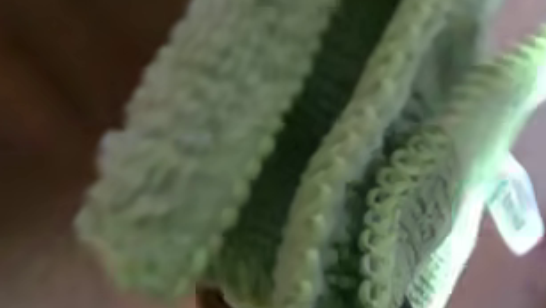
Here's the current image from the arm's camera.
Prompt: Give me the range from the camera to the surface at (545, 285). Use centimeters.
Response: The depth is 46.7cm.

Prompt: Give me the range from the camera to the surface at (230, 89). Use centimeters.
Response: The depth is 7.7cm.

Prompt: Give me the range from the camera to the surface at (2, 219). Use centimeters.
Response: The depth is 11.5cm.

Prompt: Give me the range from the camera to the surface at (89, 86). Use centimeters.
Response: The depth is 12.0cm.

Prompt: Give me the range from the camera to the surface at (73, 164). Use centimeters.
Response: The depth is 12.3cm.

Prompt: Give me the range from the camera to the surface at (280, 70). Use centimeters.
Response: The depth is 7.7cm.

